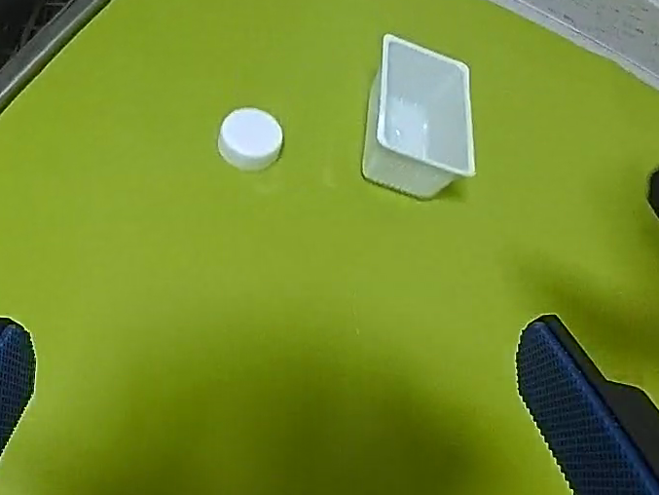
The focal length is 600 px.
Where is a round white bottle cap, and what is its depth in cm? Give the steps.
Location: (251, 138)
Edges: (217, 139), (282, 139)
Span in the image = 282 - 217 = 65 px
Real span ≈ 3.3 cm
Depth = focal length · real span / span in the image = 600 · 3.3 / 65 = 30.5 cm
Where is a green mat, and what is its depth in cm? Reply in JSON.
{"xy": [271, 380], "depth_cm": 23.7}
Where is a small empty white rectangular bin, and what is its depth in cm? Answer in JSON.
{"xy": [421, 119], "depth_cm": 34.1}
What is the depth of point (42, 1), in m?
0.36
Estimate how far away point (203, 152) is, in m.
0.30
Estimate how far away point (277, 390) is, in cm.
23.5
